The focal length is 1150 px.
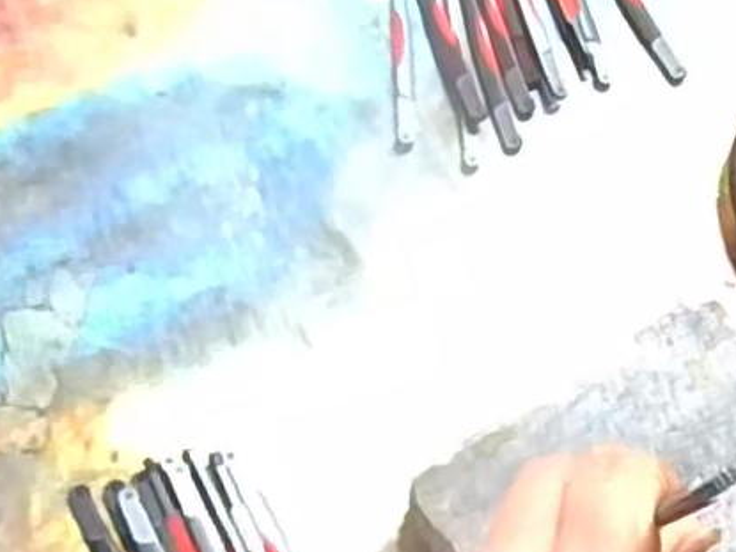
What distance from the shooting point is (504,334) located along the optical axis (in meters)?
0.397

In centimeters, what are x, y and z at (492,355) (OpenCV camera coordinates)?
(4.3, 2.8, 39.5)

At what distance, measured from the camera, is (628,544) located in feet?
0.775

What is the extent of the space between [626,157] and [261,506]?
0.180 m

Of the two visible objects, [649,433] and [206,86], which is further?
[206,86]

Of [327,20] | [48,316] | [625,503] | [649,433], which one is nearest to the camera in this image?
[625,503]

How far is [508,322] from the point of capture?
39.8 centimetres

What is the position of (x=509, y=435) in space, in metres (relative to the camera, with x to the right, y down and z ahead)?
(0.043, 0.048, 0.342)

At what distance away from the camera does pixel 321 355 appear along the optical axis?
0.399 metres

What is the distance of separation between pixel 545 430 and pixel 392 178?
12.2cm

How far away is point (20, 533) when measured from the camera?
380mm

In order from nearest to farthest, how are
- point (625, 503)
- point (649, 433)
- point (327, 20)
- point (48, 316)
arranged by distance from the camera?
point (625, 503)
point (649, 433)
point (48, 316)
point (327, 20)

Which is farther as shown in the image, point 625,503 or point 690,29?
point 690,29

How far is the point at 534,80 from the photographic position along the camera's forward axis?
42.9 centimetres

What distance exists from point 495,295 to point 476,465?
82 millimetres

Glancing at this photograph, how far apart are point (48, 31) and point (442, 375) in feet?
0.681

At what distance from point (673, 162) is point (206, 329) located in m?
0.178

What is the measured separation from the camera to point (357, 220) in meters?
0.416

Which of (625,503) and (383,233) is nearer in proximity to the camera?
(625,503)

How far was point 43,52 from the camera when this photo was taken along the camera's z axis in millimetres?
453

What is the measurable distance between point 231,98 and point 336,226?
68 mm

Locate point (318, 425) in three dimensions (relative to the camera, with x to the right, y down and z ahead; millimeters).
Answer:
(-16, 50, 387)

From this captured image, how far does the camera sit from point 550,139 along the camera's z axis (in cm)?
42.2
